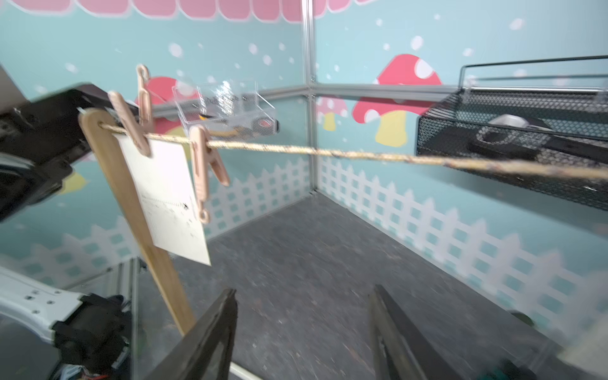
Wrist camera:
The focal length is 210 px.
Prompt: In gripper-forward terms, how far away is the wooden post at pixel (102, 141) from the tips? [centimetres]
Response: Approximately 16.7cm

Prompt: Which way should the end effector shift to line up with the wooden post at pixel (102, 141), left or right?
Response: Left

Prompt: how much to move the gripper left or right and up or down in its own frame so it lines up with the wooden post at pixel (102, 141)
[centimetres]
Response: 22.1cm left, 2.2cm up

